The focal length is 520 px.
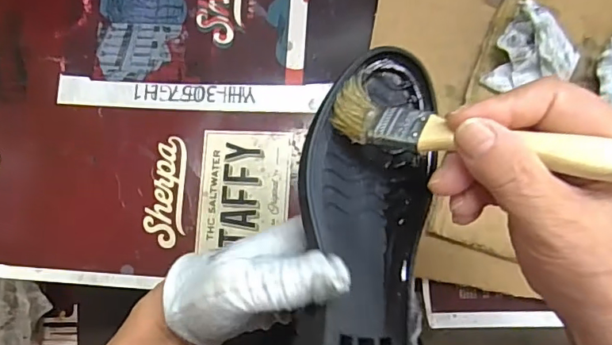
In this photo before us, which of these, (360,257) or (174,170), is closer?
(360,257)

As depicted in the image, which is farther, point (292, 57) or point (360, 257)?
point (292, 57)

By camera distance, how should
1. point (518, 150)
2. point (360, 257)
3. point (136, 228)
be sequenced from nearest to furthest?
1. point (518, 150)
2. point (360, 257)
3. point (136, 228)

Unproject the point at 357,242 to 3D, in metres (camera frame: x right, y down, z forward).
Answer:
(0.025, 0.035, 0.261)

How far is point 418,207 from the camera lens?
0.286 meters

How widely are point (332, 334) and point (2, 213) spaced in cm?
32.4

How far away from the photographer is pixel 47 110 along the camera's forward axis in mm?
425

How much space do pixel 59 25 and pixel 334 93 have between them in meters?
0.294

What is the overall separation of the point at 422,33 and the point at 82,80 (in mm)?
280

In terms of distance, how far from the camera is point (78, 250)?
0.407 metres

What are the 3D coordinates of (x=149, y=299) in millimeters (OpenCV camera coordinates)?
(-91, 74, 291)

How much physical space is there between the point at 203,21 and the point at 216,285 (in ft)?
0.891

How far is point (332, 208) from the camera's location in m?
0.258

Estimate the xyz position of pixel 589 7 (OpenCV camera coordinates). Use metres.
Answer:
(0.210, -0.122, 0.428)

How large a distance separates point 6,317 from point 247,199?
767 millimetres

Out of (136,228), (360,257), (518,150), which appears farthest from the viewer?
(136,228)

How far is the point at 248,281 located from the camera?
0.787 ft

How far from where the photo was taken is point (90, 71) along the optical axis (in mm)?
434

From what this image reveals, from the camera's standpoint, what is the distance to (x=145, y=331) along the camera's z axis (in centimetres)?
28.4

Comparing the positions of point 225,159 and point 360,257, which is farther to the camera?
point 225,159

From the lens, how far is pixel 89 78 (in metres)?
0.433

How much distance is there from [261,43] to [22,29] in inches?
8.16

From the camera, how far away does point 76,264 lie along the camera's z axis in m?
0.404
